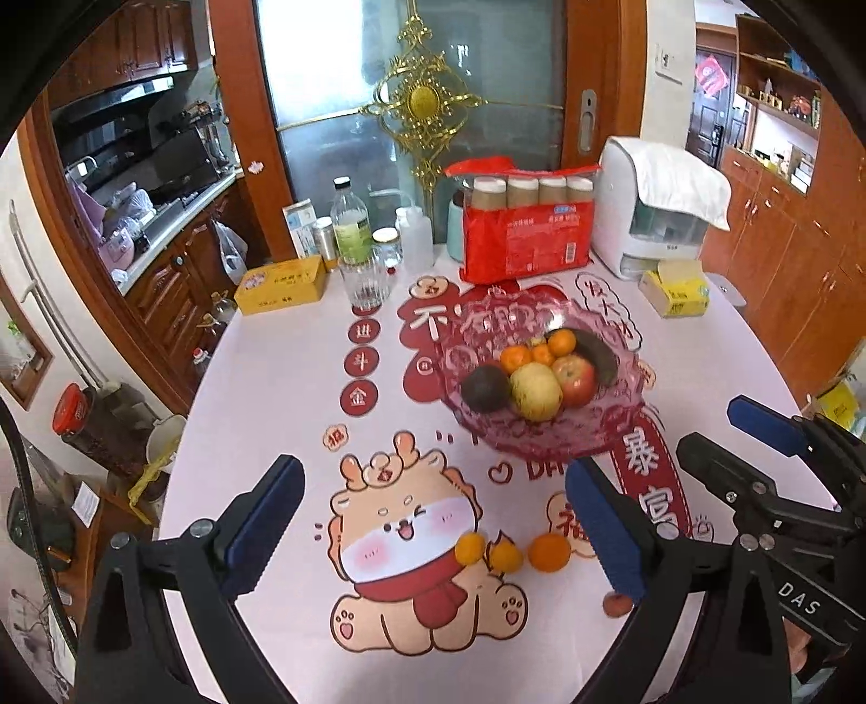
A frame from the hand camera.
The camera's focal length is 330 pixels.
The span of the dark avocado at (485, 389) from edge to edge is 56 mm.
Looking through the camera, the dark avocado at (485, 389) is about 363 mm away.
From where the picture was taken, the apple at (575, 372) is about 391 mm away.
